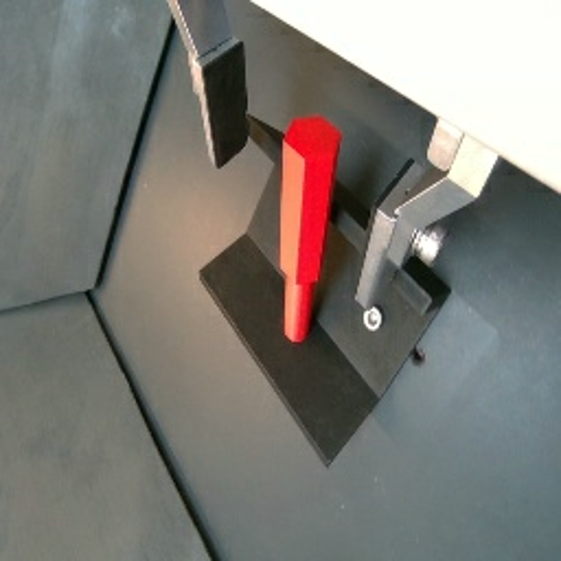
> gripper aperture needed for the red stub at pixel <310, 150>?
1.9 centimetres
